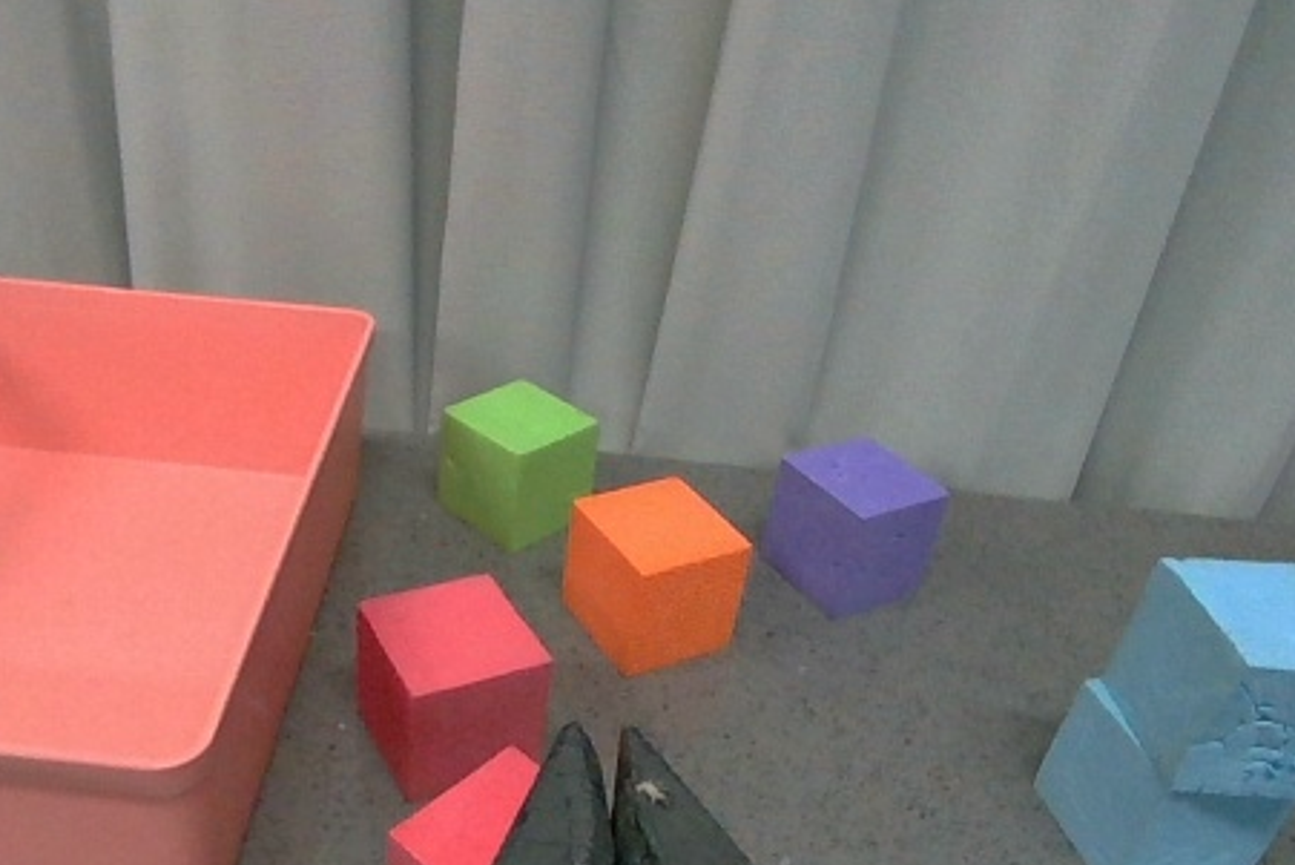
### Which side of centre would the purple cube at pixel (854, 527) appear on in a copy of this photo wrongly mirrored left-to-right twice, left or right?
A: right
B: left
A

### To make the purple cube at pixel (854, 527) bump the blue block at pixel (1147, 837) by a sideways shove, should the shove go leftward or rightward, as the camera sees it?
A: rightward
B: leftward
A

### Compared with the right side of the image, does the left side show more or less of the blue block at pixel (1147, 837)?
A: more
B: less
B

